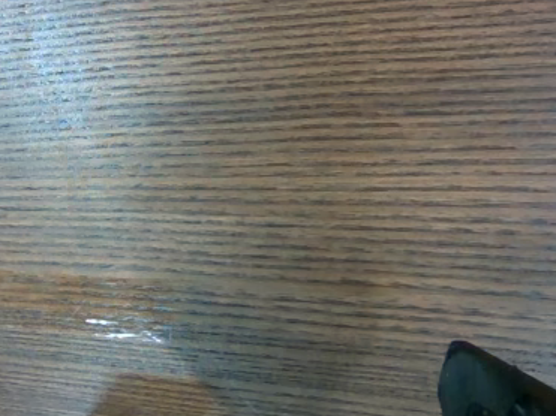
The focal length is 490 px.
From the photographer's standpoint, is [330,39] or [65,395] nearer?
[330,39]

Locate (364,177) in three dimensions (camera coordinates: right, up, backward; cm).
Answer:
(1.9, 0.7, -11.5)

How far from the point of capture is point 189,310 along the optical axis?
5.01 inches

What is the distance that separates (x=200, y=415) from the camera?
13.5 cm

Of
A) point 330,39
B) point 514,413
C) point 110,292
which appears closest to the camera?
point 514,413

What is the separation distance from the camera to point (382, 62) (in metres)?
0.11

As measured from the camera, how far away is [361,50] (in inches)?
4.25

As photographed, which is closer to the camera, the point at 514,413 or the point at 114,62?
the point at 514,413

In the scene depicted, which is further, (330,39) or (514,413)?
(330,39)

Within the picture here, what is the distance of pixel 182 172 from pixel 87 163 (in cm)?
2.6

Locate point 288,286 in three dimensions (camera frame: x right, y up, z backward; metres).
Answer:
(0.002, -0.019, -0.123)

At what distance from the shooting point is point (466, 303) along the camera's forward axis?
119 millimetres

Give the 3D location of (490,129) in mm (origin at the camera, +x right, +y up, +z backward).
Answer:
(45, 17, -110)

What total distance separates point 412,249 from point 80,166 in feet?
0.28

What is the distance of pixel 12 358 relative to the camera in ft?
0.45

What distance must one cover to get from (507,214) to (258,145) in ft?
0.18

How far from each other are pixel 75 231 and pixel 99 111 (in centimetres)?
3.3

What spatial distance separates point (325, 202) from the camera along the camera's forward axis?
11.7 centimetres

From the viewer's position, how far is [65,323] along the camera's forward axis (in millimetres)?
133

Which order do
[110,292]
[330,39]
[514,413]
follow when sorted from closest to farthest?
[514,413], [330,39], [110,292]

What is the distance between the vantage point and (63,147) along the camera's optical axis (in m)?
0.12

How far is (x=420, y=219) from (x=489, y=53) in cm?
3.8
